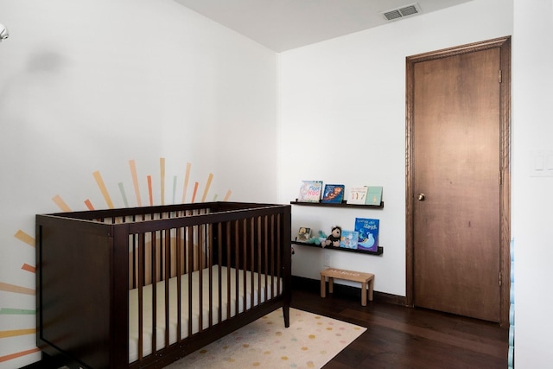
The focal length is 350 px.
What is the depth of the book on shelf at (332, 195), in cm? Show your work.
Endpoints: (322, 194), (344, 193)
Actual size: about 20.5 cm
Size in pixels = sqrt((344 - 322)^2 + (194 - 193)^2) = 22 px
Depth = focal length * actual size / size in pixels = 350 * 20.5 / 22 = 326.1 cm
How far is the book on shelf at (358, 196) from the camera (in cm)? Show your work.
Endpoints: (348, 195), (367, 195)
Actual size: about 16.8 cm
Size in pixels = 367 - 348 = 19 px
Depth = focal length * actual size / size in pixels = 350 * 16.8 / 19 = 309.5 cm
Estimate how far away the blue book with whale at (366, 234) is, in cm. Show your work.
Endpoints: (367, 218), (367, 251)
Actual size: about 29.2 cm
Size in pixels = 251 - 218 = 33 px
Depth = focal length * actual size / size in pixels = 350 * 29.2 / 33 = 309.7 cm
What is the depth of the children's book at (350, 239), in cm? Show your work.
Endpoints: (350, 230), (348, 248)
Actual size: about 16.7 cm
Size in pixels = sqrt((350 - 348)^2 + (248 - 230)^2) = 18 px
Depth = focal length * actual size / size in pixels = 350 * 16.7 / 18 = 324.7 cm
